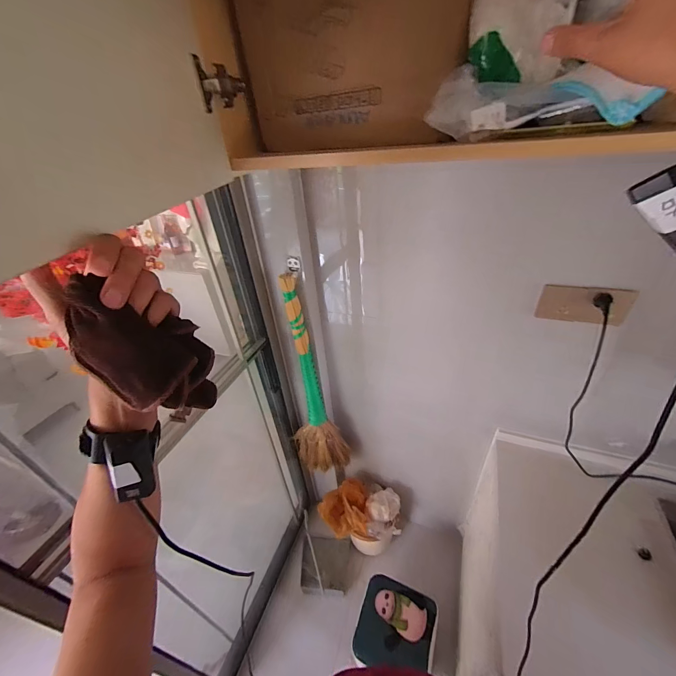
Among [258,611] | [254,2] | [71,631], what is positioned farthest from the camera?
[258,611]

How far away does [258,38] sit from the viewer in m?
0.445

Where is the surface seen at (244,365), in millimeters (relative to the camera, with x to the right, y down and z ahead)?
(-286, 83, 941)

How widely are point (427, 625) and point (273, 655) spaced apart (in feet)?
2.046

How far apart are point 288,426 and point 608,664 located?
102.2 cm

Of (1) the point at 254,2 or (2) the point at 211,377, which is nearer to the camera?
(1) the point at 254,2

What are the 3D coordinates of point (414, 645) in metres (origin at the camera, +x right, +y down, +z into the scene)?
(0.265, 1.059, 1.053)

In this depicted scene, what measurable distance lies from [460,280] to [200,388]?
120.5 cm

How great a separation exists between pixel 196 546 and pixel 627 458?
1754mm

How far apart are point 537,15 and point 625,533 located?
1078mm

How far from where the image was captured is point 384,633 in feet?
3.548

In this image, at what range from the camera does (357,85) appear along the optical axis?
1.406ft

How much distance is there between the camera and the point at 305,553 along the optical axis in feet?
4.554

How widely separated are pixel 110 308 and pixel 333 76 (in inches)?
16.94

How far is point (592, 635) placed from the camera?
609 millimetres

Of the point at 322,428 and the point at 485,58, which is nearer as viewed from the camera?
the point at 485,58

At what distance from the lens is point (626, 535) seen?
768 mm

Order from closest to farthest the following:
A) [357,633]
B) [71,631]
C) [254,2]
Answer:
[71,631], [254,2], [357,633]

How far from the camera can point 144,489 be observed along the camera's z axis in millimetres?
300

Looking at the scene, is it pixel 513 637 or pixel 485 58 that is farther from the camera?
pixel 513 637

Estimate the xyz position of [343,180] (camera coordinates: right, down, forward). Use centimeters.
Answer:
(2.5, -77.5, 150.7)

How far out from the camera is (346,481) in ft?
4.617

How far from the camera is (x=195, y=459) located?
1.567 meters
